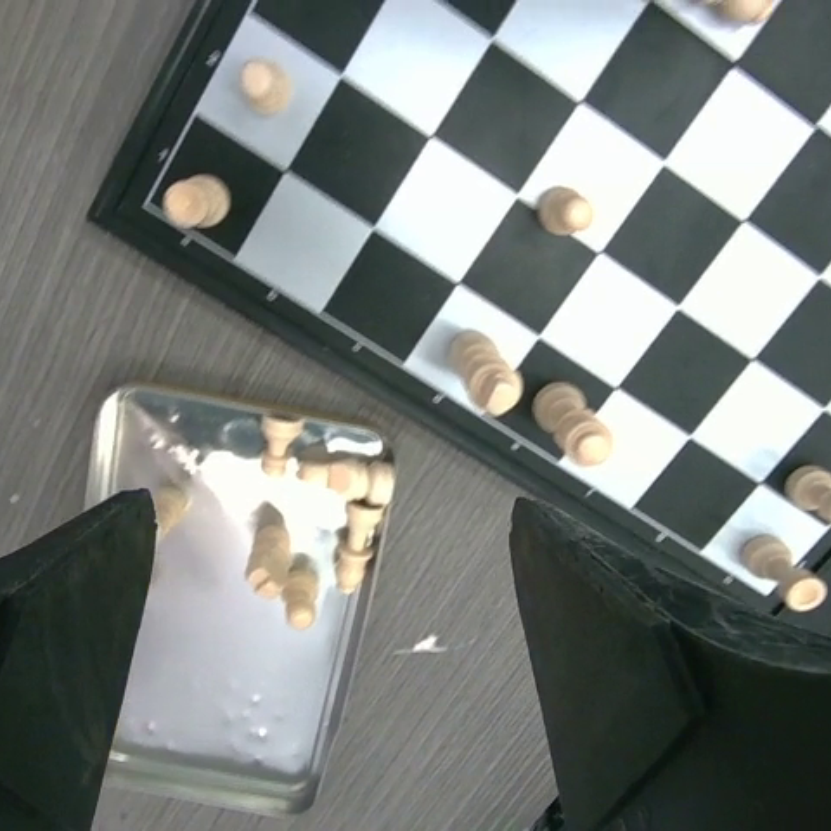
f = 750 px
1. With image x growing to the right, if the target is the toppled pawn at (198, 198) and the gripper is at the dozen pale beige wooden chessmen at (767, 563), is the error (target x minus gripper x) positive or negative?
Negative.
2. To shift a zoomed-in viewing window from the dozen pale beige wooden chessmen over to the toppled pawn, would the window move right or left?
Left.
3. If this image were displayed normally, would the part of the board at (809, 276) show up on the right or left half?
Right.
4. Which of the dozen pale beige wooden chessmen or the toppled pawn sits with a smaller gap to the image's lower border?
The dozen pale beige wooden chessmen.
